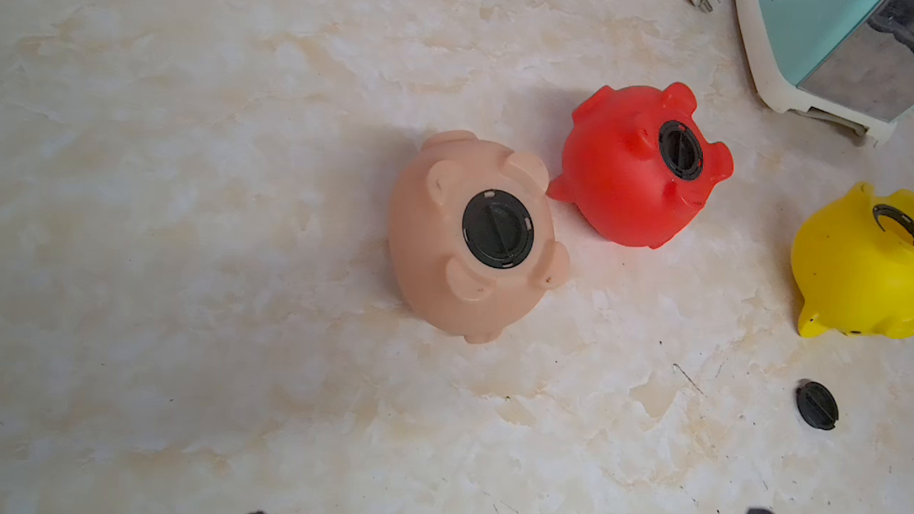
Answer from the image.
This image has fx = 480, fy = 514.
Planning a pinch grasp on the red piggy bank: how wide is it (inches)? Tell me briefly.
=> My estimate is 4.5 inches.
Checking: how far is the red piggy bank from my camera right now (inches)? Tell me briefly.
=> The red piggy bank sits about 13.0 inches away.
